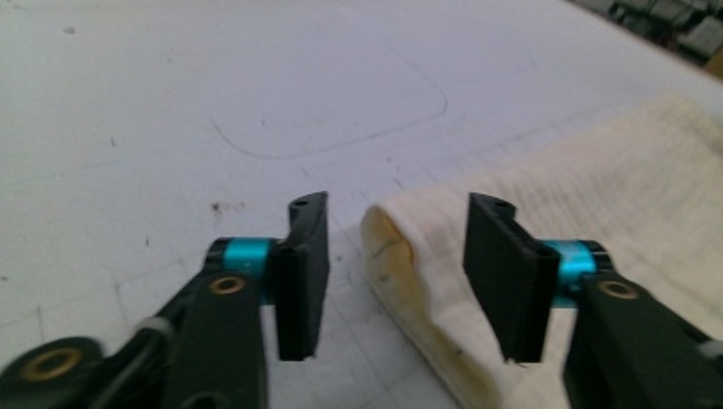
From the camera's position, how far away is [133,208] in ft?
0.456

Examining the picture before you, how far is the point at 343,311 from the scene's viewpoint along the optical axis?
130mm

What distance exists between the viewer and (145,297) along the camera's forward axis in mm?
118

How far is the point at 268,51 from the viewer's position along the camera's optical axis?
23.5cm

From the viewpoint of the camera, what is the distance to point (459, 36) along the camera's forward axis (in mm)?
318

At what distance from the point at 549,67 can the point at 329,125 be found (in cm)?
22.5

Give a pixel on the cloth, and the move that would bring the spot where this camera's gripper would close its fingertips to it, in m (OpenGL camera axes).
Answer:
(597,171), offset (0.120, 0.026, -0.088)

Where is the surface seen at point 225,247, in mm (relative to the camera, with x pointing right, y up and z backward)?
(-28, -9, -77)

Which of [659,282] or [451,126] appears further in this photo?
[451,126]

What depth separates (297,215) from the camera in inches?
3.50

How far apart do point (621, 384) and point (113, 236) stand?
0.485ft

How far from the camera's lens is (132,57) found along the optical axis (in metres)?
0.201

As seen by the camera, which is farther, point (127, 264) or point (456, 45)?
point (456, 45)

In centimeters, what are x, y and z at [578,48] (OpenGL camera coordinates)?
(21.5, 15.4, -36.3)

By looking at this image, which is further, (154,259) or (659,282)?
(659,282)

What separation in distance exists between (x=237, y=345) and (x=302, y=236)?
3.0cm

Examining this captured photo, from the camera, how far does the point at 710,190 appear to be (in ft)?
0.775

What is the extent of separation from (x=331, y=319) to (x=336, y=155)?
8.4 centimetres
